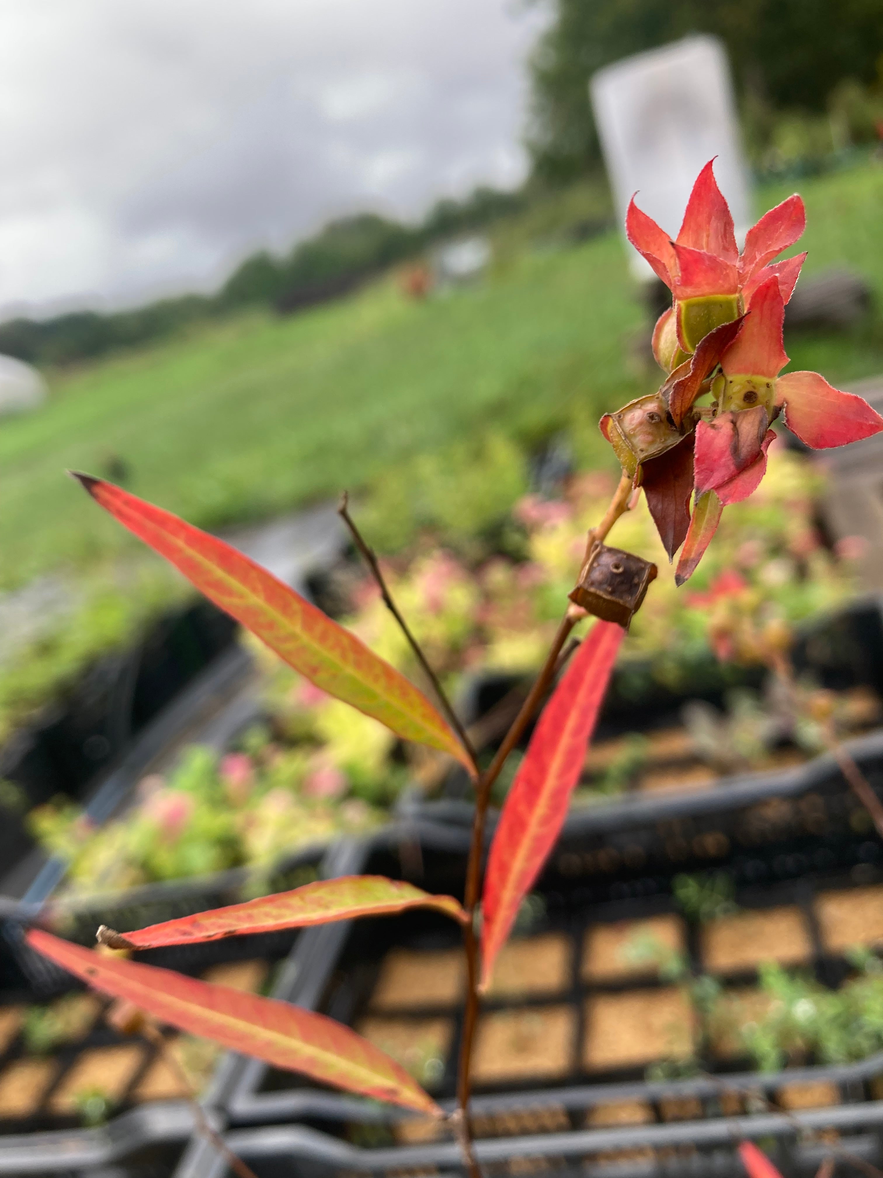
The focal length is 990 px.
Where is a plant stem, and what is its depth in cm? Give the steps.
Position in the image: (476, 869)
Endpoints: (471, 1171), (575, 606)
Span in pixels = √((575 − 471)² + (1171 − 606)²) = 574 px
Physical span ≈ 4.6 cm
Depth = focal length × physical span ÷ span in pixels = 990 × 4.6 ÷ 574 = 7.9 cm
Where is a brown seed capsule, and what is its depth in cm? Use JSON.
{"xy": [612, 583], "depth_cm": 6.3}
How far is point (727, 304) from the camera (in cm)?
6.0
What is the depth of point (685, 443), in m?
0.059
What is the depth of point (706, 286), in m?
0.059
